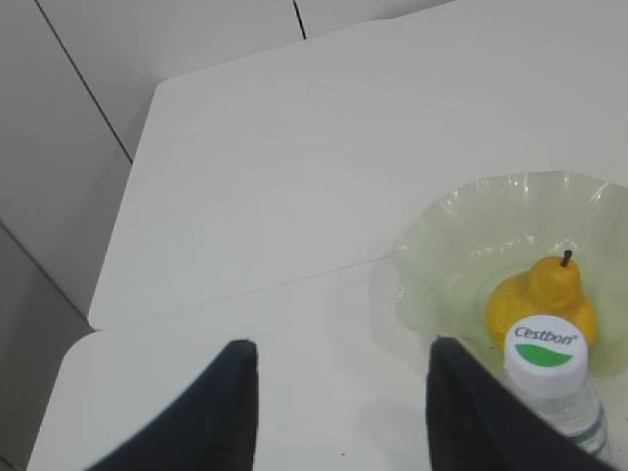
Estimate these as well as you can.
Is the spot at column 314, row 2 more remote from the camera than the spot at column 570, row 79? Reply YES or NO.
YES.

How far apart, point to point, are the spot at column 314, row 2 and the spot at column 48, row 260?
0.819 meters.

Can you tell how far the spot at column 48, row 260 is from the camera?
1.292 meters.

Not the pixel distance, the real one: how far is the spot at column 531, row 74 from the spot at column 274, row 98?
0.371 meters.

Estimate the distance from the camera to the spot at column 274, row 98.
0.862 meters.

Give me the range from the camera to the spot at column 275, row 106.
0.842 meters.

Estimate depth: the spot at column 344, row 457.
0.404 meters.

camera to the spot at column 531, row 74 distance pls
0.723 meters.

